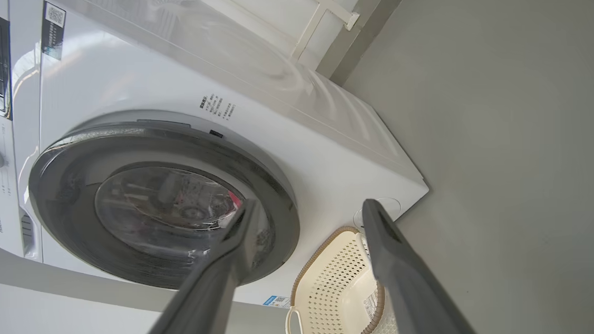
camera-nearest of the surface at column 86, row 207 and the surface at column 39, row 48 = The surface at column 39, row 48
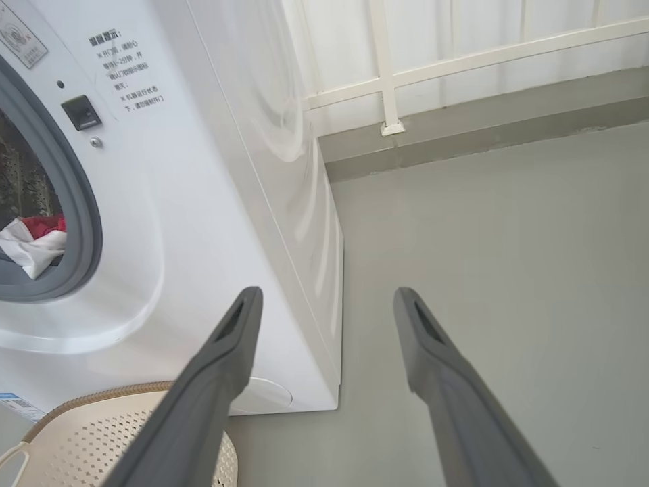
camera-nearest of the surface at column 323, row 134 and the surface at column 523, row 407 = The surface at column 523, row 407
